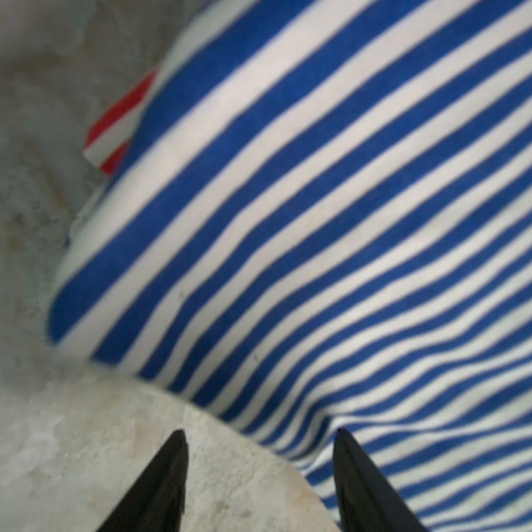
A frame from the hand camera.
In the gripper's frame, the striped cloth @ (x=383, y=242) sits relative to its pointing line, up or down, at 6.0 cm up.
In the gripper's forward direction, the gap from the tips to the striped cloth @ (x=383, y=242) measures 0.9 cm.
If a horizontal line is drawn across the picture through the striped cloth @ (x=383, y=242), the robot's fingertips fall below it.
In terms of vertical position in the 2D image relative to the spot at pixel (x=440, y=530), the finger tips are further up.
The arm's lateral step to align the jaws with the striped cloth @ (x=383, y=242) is 3.2 cm to the right.
